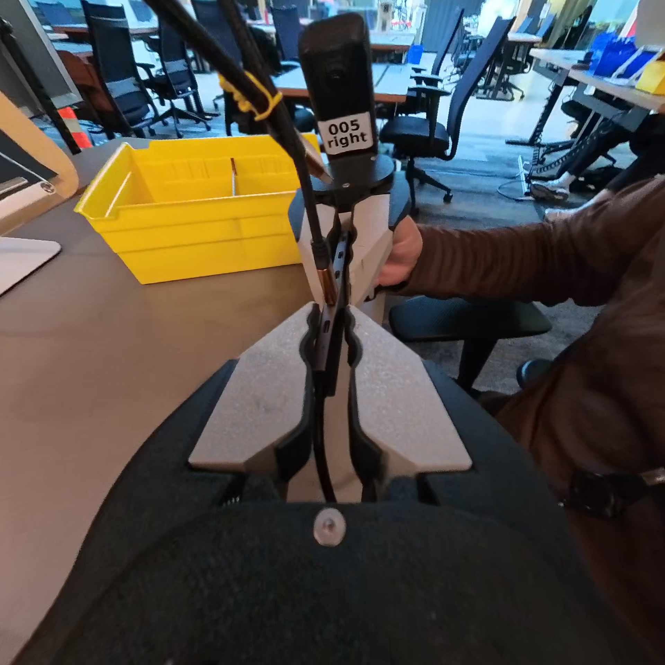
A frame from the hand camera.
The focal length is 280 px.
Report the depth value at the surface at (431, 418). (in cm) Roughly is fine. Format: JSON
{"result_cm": 7}
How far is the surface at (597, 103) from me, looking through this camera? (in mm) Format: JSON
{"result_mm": 1708}
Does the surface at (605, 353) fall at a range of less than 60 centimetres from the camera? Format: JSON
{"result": true}
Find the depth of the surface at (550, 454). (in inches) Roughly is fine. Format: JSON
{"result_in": 10}
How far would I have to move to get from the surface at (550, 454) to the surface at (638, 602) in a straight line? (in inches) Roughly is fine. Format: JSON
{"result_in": 4}
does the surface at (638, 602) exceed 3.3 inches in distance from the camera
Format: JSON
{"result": true}
